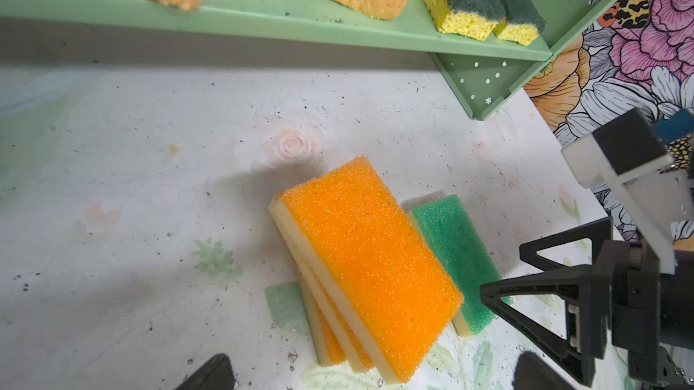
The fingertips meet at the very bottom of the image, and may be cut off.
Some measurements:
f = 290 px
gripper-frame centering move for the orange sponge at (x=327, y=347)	29mm to the left, 70mm down
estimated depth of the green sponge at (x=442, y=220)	287mm
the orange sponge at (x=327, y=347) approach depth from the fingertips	66mm
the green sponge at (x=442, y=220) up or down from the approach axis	down
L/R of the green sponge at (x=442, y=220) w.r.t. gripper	right
